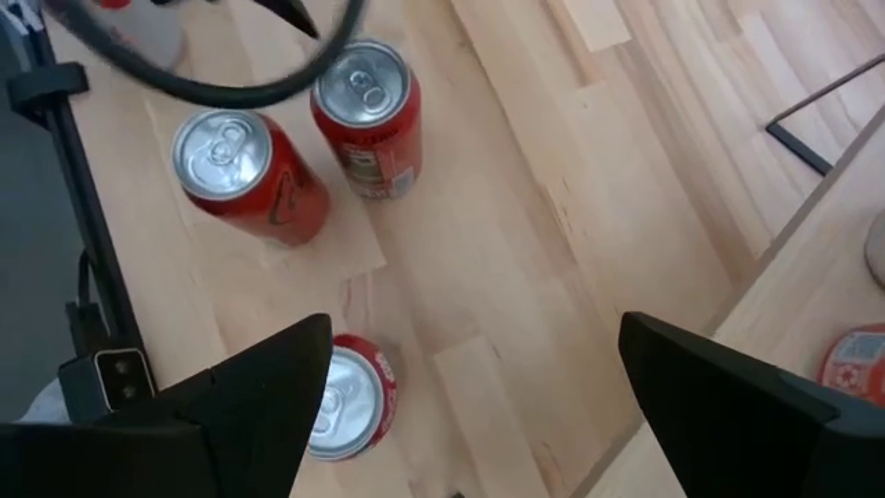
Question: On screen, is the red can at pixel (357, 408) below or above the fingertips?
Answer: In the image, the red can at pixel (357, 408) is below the fingertips.

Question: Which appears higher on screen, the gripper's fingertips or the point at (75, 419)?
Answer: In the image, the gripper's fingertips appear higher than the point at (75, 419).

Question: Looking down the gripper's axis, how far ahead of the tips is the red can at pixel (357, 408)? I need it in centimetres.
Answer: 8.2 cm along the approach axis.

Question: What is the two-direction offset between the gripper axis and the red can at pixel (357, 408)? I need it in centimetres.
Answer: Shift 5.0 cm to the left and 9.3 cm down.

